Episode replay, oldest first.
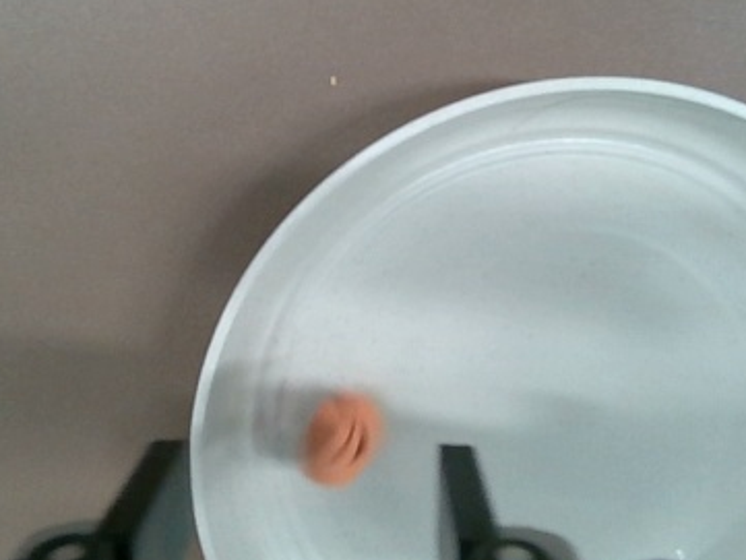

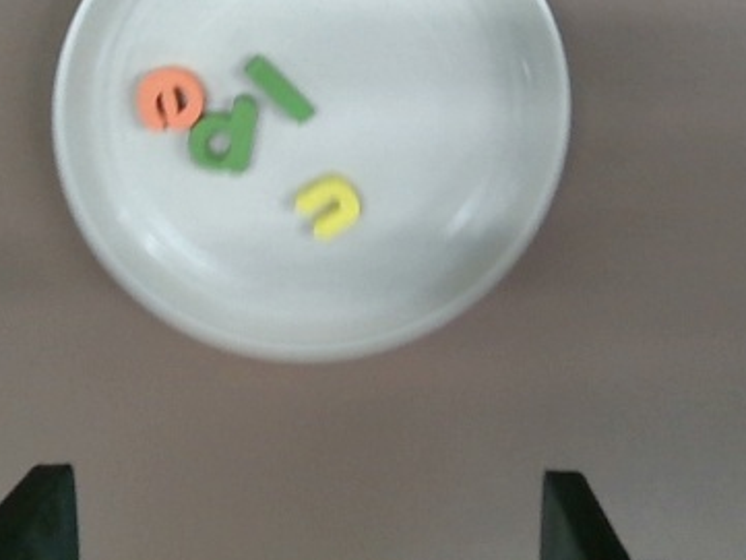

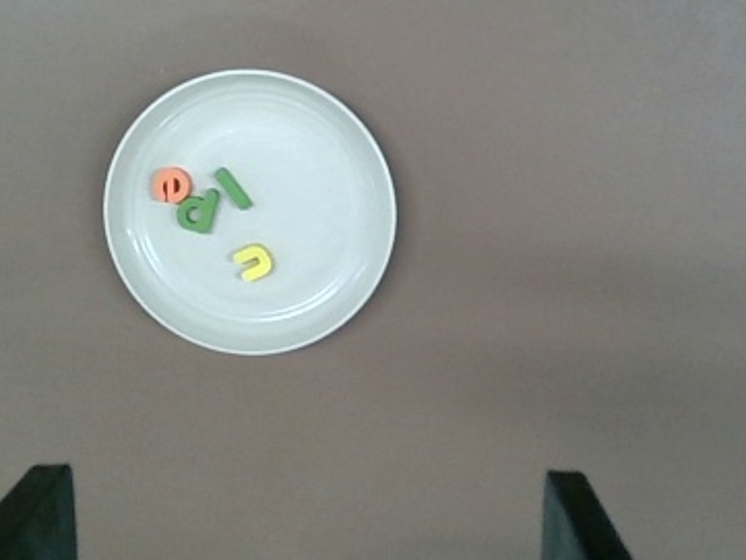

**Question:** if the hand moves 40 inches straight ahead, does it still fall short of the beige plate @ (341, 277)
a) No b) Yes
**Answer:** a) No

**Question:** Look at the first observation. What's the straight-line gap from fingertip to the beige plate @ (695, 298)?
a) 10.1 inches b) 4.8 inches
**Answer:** b) 4.8 inches

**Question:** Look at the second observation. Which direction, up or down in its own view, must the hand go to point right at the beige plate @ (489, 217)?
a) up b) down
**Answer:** a) up

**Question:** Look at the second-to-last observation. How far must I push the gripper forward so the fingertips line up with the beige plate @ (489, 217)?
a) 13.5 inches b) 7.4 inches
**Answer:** b) 7.4 inches

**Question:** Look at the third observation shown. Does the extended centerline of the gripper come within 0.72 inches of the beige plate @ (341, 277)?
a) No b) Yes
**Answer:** a) No

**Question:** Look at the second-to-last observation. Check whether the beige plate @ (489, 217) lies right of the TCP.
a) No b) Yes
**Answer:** b) Yes

